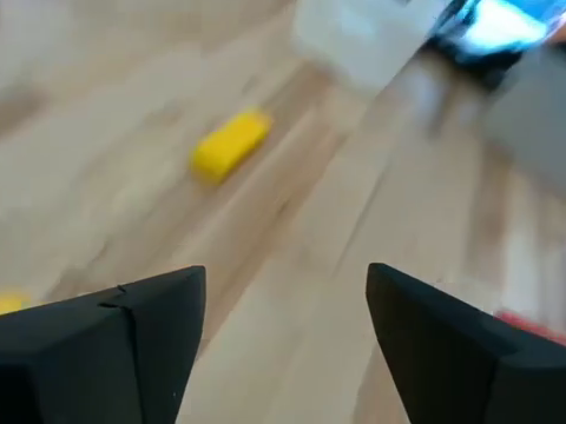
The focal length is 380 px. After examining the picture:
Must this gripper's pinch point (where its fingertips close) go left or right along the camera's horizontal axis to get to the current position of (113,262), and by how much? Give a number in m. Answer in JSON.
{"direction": "left", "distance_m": 0.100}

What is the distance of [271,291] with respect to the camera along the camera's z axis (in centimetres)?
24.9

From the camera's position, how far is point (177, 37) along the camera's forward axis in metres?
0.36

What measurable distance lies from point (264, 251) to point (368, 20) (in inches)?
10.64

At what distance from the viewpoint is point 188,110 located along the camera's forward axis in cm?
30.8

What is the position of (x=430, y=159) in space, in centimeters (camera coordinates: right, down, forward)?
(15.3, -5.5, 41.2)

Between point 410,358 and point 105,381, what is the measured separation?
2.45 inches

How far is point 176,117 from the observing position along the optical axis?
0.30 m

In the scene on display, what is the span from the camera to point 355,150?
36.7 cm

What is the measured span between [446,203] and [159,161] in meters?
0.27

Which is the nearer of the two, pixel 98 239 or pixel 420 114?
pixel 98 239

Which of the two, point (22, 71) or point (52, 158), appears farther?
point (22, 71)

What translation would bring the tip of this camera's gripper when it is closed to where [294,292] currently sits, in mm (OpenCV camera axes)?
(6, 34, 146)

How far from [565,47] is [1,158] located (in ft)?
2.17

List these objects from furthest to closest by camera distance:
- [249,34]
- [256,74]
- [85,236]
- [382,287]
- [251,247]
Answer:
1. [249,34]
2. [256,74]
3. [251,247]
4. [85,236]
5. [382,287]

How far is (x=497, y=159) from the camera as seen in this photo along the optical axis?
1.540ft

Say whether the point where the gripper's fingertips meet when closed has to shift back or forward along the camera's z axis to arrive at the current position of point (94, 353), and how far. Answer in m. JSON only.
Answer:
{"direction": "back", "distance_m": 0.061}

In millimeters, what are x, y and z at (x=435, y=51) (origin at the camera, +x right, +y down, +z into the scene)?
(226, -240, 588)

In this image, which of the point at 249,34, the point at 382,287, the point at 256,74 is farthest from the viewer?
the point at 249,34

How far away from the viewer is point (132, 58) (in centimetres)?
31.6

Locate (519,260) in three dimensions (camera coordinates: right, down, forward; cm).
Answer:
(21.8, 4.5, 36.9)

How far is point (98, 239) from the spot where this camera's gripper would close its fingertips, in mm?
155

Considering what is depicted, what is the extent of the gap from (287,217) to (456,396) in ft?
0.73

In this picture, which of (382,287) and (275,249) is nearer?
(382,287)

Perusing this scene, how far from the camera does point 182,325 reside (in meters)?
0.08

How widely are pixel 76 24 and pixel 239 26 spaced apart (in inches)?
6.73

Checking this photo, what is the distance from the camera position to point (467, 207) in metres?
0.39
